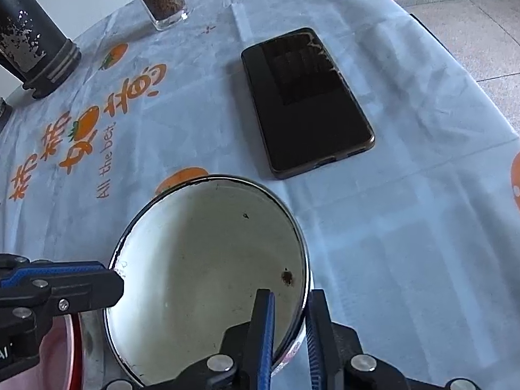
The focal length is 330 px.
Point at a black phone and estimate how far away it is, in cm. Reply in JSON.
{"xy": [313, 123], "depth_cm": 23.1}
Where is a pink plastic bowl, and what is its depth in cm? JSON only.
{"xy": [47, 384], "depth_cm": 17.5}
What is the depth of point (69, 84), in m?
0.43
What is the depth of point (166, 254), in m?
0.17
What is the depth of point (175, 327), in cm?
16.3
